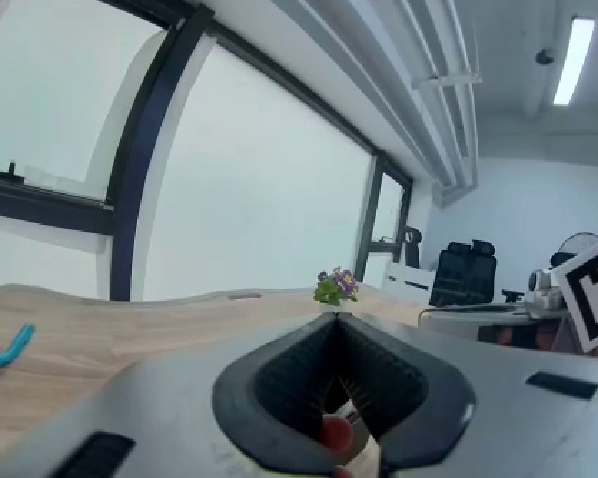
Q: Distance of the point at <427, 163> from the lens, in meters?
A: 1.94m
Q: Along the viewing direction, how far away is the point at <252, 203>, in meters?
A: 1.10m
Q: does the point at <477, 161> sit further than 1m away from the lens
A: Yep
